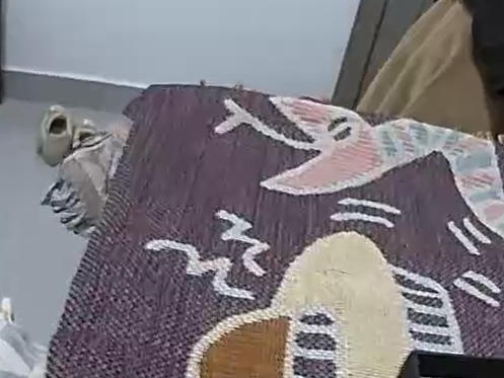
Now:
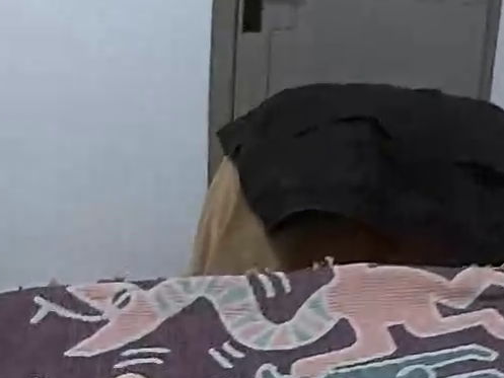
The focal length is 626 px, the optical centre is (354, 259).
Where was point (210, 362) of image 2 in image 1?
[451, 240]
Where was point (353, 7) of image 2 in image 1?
out of view
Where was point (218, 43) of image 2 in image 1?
out of view
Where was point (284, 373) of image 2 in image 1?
out of view
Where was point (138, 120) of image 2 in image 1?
out of view
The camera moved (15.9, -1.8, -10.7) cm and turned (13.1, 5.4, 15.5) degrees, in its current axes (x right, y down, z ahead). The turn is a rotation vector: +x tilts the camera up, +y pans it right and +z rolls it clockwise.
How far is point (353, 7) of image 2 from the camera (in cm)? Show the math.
Match in image 1: out of view, so can't triangulate
Depth by eye ≈ 173.3 cm
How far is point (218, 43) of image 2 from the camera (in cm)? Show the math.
Match in image 1: out of view, so can't triangulate
Depth by eye ≈ 166.2 cm
